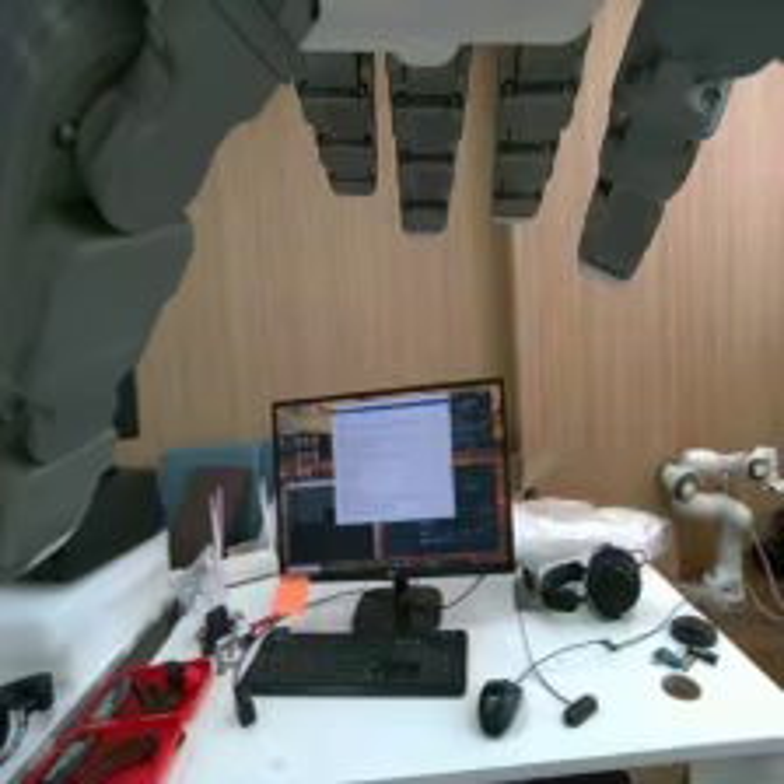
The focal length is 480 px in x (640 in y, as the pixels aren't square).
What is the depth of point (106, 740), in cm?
82.0
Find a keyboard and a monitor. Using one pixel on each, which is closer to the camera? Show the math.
Keyboard: at (288, 663), depth ≈ 95.3 cm
Monitor: at (397, 484), depth ≈ 107.3 cm
Comparison: 95.3 < 107.3
Answer: keyboard
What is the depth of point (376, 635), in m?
1.012
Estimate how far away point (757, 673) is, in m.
0.808
